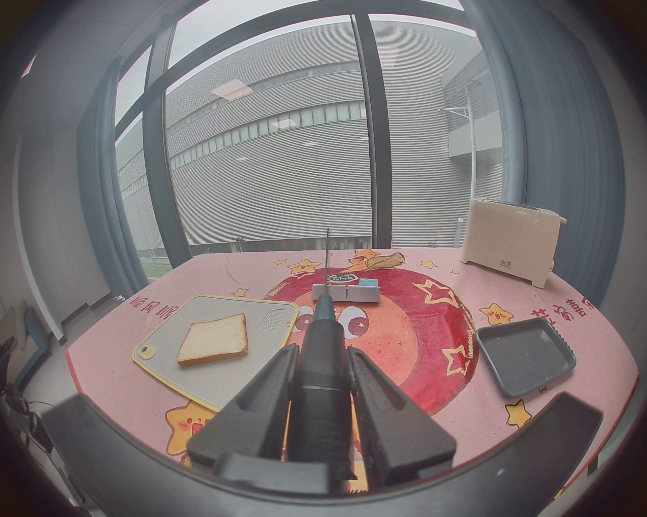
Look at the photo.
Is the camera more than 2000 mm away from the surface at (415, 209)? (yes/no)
no

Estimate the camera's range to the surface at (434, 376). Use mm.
It's 148 mm away.

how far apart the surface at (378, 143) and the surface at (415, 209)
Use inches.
About 14.5 in.

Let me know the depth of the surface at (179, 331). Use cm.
Close to 23.8 cm.

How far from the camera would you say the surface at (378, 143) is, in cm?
Roughly 59.7 cm from the viewpoint.

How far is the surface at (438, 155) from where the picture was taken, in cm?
Roughly 65.6 cm.

